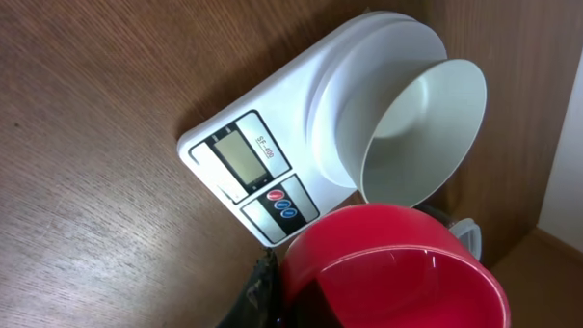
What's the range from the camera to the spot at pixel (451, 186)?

47.1 centimeters.

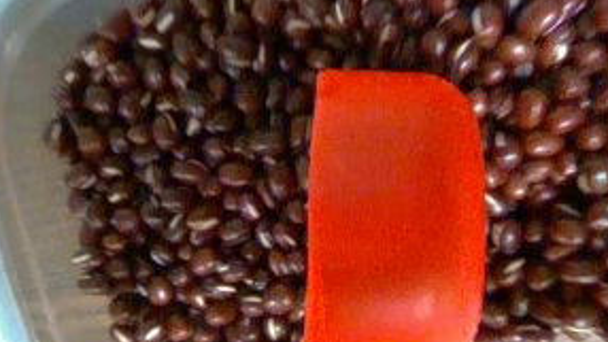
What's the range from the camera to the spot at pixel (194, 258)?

15.3 centimeters.

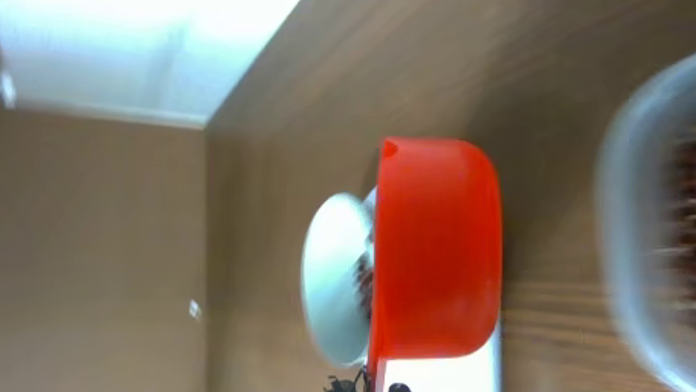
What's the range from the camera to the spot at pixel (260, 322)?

76.1 centimeters.

